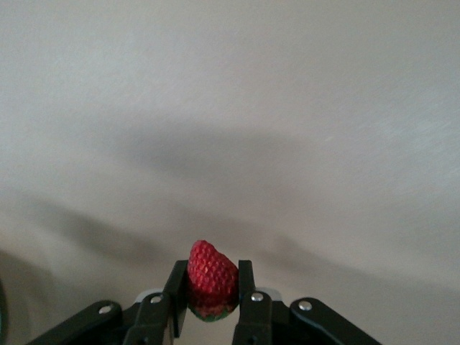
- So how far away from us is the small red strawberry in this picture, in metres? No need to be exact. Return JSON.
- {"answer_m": 0.14}
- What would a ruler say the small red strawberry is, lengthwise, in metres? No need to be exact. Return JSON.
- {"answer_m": 0.04}
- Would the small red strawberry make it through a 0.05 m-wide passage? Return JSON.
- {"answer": true}
